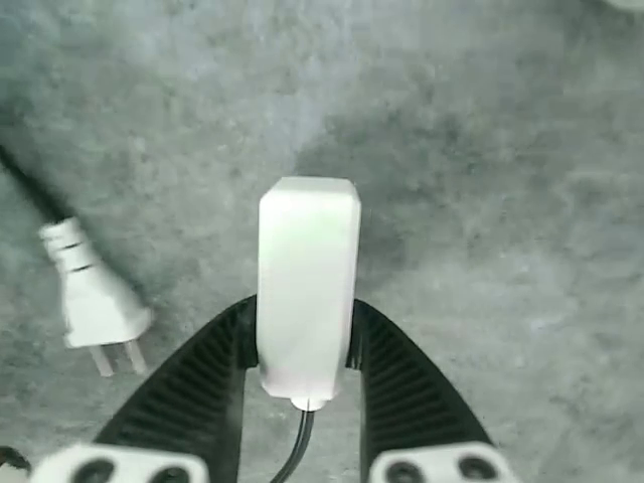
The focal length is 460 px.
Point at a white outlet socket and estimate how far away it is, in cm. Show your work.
Position in the image: (307, 273)
Endpoints: (257, 292), (353, 295)
Size in the image = √((353 − 257)² + (295 − 292)²) = 96 px
Physical size ≈ 2.3 cm
Depth = focal length × physical size ÷ size in the image = 460 × 2.3 ÷ 96 = 11.0 cm
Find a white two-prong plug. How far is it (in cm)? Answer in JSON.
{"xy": [96, 303], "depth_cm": 14.9}
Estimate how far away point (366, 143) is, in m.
0.136
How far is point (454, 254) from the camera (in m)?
0.150
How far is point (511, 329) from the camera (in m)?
0.162
